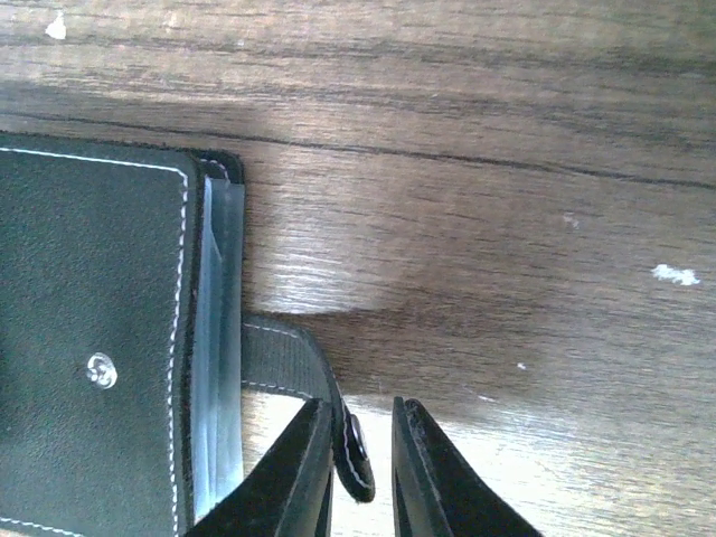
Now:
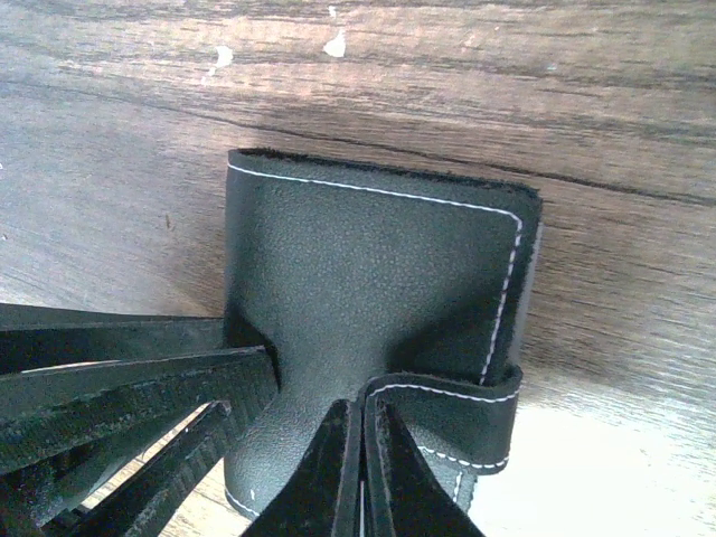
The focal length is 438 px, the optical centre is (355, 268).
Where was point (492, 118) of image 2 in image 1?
[201, 90]
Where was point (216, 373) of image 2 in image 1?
moved
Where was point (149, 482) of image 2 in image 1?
moved
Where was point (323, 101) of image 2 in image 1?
[54, 82]
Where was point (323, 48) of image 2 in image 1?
[45, 31]
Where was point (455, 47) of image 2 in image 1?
[161, 28]
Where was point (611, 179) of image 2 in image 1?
[302, 137]
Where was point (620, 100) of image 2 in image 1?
[296, 68]
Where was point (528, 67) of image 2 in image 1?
[222, 44]
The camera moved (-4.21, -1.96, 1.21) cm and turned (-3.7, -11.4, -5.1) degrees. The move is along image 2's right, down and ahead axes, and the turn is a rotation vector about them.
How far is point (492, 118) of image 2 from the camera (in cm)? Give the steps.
Same point in image 1: (201, 90)
Lens distortion: small
Corrected for the turn = (201, 90) rotated by (3.7, 11.4, 5.1) degrees = (308, 56)
Shift in x = 308 − 492 = -184 px
Pixels from centre = 308 − 355 = -47 px
Depth = (focal length × move right − pixels from centre × move ahead) ÷ shift = (438 × (-4.21) − (-47) × 1.21) ÷ (-184) = (-1843.98 − (-56.87)) ÷ (-184) = -1787.11 ÷ (-184) = 9.7 cm
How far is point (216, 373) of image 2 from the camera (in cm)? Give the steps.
Same point in image 1: it moved, so can't triangulate
Depth ≈ 10.3 cm
